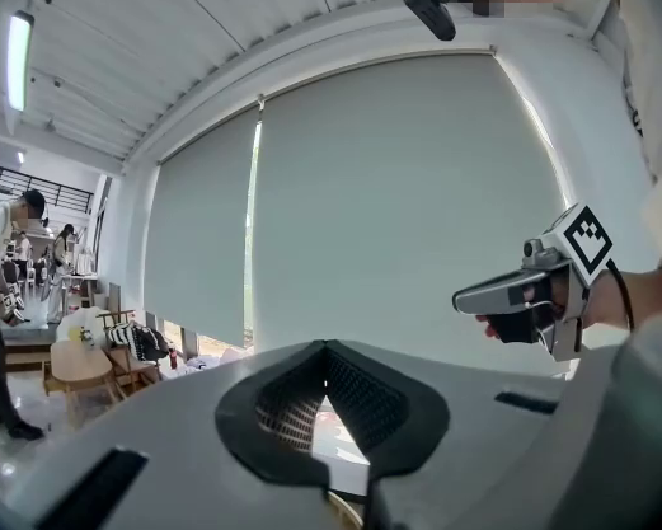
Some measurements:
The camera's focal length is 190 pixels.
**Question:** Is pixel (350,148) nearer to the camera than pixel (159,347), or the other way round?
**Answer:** Pixel (350,148).

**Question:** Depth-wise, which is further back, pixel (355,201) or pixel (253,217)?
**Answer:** Pixel (253,217).

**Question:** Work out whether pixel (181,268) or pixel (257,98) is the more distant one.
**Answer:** Pixel (181,268).

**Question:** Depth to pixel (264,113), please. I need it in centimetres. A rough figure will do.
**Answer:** 117 cm.

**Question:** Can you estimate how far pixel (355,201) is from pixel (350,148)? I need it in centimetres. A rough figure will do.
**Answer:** 32 cm.

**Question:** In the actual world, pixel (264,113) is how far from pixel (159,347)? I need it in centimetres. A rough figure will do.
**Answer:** 199 cm.

